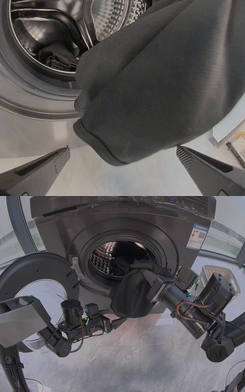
Please identify which of the point at (90, 17) and the drum seen at (61, 12) is nearest the camera.
the drum seen at (61, 12)
Work out how far the point at (71, 139) is from the drum seen at (61, 12). (in inches) No need to be exact.
~17 inches
The point at (35, 83) vs the point at (72, 69), which is nearer the lens?
the point at (35, 83)
which one closer to camera, the point at (32, 78) or the point at (69, 15)?
the point at (32, 78)
What's the camera's distance to the point at (38, 45) in inches? No need to be exact.
~13 inches
What's the distance from my viewpoint to the point at (71, 139) in inches? No need to be exact.
~14 inches
Can you estimate how far the point at (38, 45) is from the point at (69, 15) in inches? No need to be exact.
~7 inches
